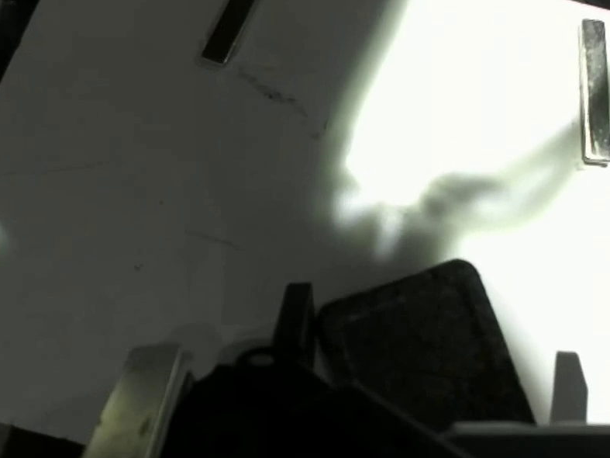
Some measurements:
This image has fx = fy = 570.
The distance between the lens and the block at [432, 359] is 0.172 m.
The picture puts the surface at [592, 107] at a depth of 0.201 m.
Looking at the white panel at [106, 220] and the surface at [504, 440], the camera sits closer to the surface at [504, 440].
The depth of the surface at [268, 277] is 0.189 m.
The z-distance from the camera to the surface at [182, 279] is 0.190 m.
From where the picture was taken, the surface at [198, 211] is about 0.197 m away.
Seen from the camera, the surface at [177, 137] lies at a depth of 0.205 m.
